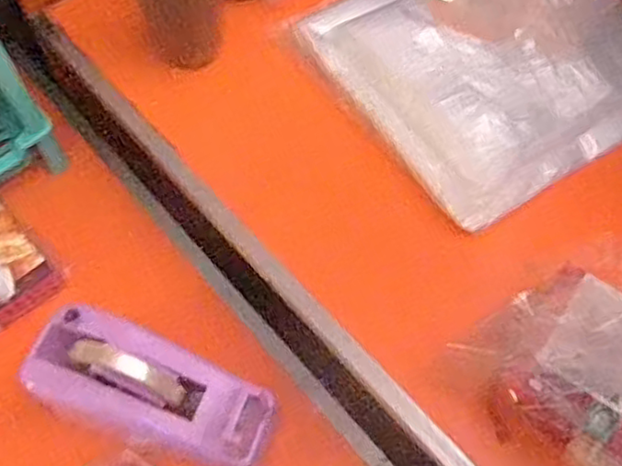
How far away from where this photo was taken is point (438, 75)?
602mm

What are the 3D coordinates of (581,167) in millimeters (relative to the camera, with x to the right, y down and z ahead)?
(245, -60, 589)

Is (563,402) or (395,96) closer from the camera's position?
(563,402)

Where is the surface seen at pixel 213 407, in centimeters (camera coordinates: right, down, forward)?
(-7.7, 13.8, 52.8)

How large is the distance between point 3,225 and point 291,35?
340mm

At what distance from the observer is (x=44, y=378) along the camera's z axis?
1.710ft

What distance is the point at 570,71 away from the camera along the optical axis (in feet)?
1.939

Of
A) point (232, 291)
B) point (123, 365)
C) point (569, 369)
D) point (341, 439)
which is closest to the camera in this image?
point (569, 369)

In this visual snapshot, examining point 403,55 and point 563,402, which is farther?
point 403,55

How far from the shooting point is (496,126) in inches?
22.08

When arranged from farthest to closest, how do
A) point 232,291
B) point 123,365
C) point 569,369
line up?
point 232,291
point 123,365
point 569,369

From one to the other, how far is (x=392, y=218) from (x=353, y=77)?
0.141 metres

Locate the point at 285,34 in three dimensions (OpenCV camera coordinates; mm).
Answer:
(-26, -210, 691)

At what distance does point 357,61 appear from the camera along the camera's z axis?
0.627 meters

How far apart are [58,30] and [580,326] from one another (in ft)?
1.840

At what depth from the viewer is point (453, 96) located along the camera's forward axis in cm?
59.7

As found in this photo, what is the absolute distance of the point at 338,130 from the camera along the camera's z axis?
0.641m

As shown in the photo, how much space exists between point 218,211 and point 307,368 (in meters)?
0.166

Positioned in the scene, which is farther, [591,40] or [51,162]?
[51,162]

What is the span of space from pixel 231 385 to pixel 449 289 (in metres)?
0.205

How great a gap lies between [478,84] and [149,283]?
1.395 ft

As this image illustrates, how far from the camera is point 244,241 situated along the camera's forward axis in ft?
1.863

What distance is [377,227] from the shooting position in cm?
60.1
